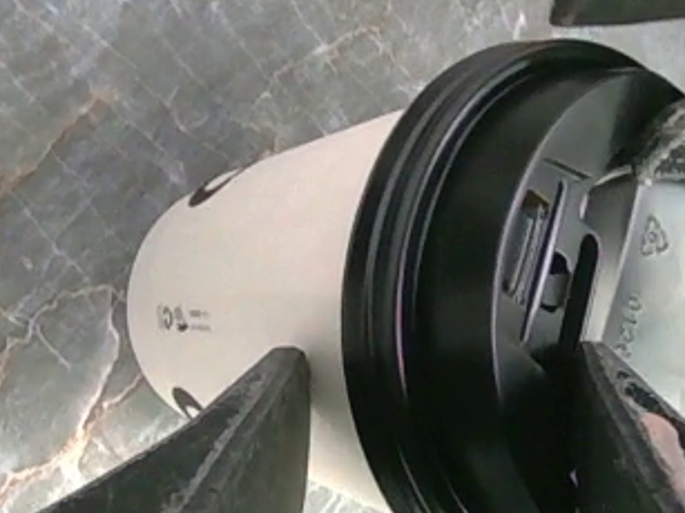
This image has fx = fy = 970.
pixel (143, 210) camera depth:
227 mm
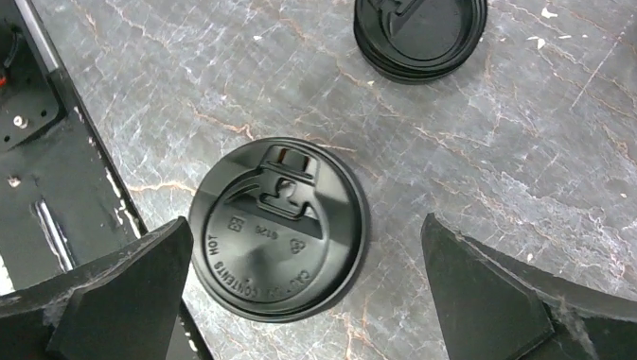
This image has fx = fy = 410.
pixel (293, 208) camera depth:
188 mm
